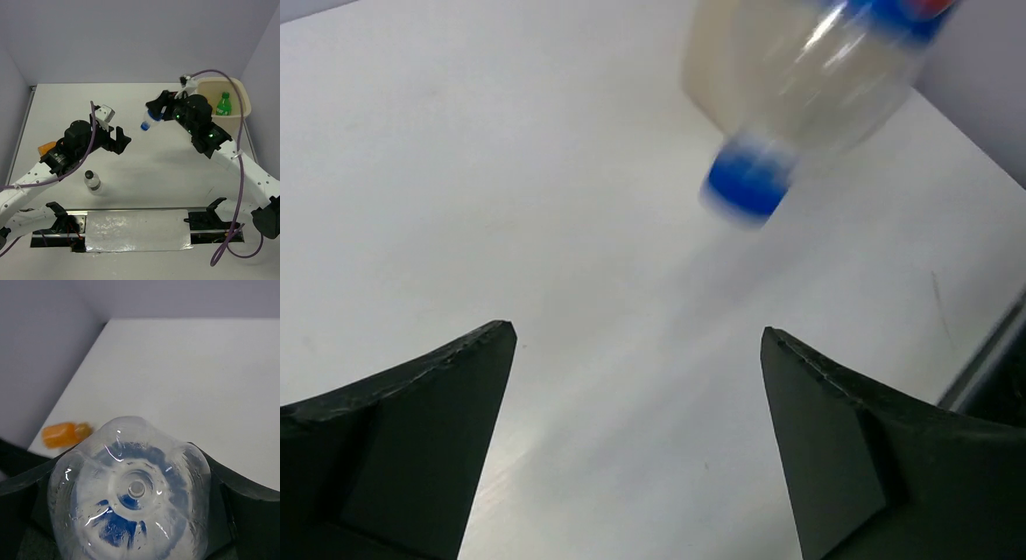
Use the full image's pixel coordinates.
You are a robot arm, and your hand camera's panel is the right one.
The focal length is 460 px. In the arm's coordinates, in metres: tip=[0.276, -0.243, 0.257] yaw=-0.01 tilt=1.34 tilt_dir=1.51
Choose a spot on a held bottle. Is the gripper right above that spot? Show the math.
Held bottle: pixel (805, 82)
Going straight down, the gripper lands at: (586, 437)
Offset right in the image ≈ 0.159 m
Offset up in the image ≈ 0.279 m
Image right, in the arm's axes = (cos(yaw), sin(yaw)) = (cos(-0.01), sin(-0.01)) = (1.000, -0.010)
Image up, in the arm's axes = (-sin(yaw), cos(yaw)) = (0.010, 1.000)
Move = offset right × image right + offset up × image up = 0.159 × (1.000, -0.010) + 0.279 × (0.010, 1.000) = (0.162, 0.277) m
New position = tip + move = (0.276, -0.243) + (0.162, 0.277) = (0.438, 0.034) m
Distance to move = √(0.162² + 0.277²) = 0.321 m
Lined up (within 0.02 m)? 0.321 ≥ 0.02, so no
